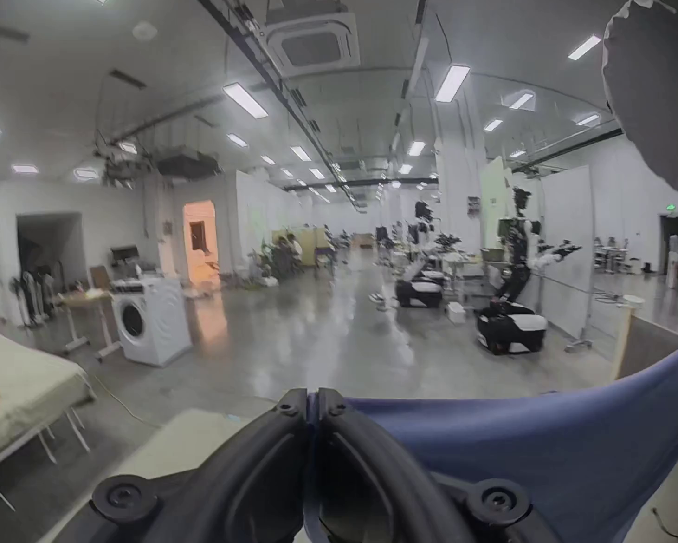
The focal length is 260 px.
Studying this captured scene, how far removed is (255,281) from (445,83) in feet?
19.329

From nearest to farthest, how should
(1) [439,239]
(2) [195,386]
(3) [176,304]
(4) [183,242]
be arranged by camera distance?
(2) [195,386], (3) [176,304], (1) [439,239], (4) [183,242]

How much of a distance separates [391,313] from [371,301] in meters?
0.721

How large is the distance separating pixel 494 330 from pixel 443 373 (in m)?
0.667

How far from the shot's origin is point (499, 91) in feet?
16.962

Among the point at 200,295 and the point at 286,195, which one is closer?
the point at 200,295

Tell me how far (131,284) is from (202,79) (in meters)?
4.145

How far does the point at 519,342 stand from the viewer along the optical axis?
6.807 feet

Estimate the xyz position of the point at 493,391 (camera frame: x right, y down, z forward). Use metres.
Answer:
(1.196, 0.891, 1.671)

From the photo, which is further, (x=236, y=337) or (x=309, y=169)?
(x=309, y=169)

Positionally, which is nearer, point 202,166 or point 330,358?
point 330,358

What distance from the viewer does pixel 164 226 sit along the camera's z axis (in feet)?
20.885

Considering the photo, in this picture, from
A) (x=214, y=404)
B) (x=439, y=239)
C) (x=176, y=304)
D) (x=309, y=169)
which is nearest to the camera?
(x=214, y=404)

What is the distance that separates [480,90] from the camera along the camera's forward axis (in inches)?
206.12

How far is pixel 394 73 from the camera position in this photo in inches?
198.84

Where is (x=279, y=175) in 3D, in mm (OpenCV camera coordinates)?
(-1759, -2902, 7484)

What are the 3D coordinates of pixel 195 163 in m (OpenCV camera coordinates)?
(-3.620, -2.824, 5.752)

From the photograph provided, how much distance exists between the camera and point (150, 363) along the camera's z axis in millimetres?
2089

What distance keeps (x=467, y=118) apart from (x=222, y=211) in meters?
6.628

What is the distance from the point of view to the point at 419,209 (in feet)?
12.821

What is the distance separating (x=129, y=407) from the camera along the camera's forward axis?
139.7cm

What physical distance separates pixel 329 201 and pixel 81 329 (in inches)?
267.47

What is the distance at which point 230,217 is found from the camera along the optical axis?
255.32 inches
